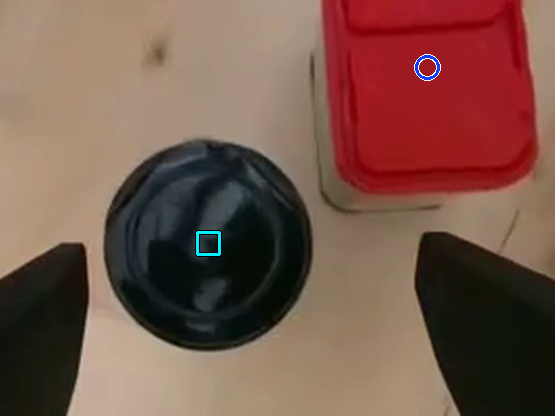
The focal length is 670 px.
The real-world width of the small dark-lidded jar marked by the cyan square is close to 0.043 metres.
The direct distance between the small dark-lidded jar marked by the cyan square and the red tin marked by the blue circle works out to 0.070 metres.
